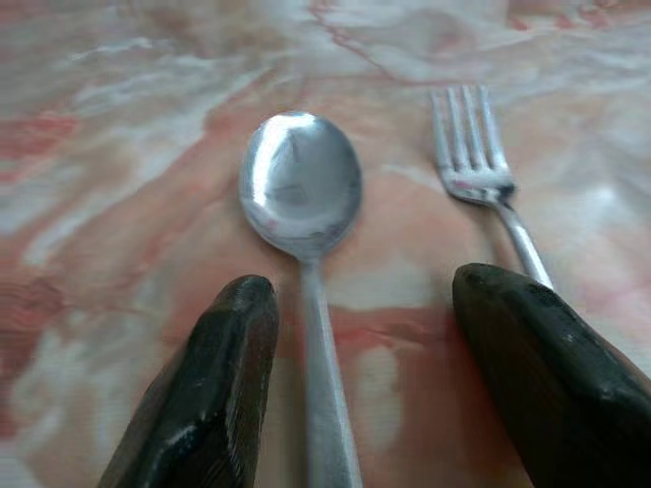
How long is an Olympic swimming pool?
50 metres
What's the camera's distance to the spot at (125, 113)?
8.2 in
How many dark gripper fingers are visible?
Two
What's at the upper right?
A silver fork
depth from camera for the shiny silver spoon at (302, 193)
5.3 in
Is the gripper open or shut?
Open
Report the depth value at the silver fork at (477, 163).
5.8 in
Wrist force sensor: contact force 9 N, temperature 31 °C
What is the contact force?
The contact force is 9 N.
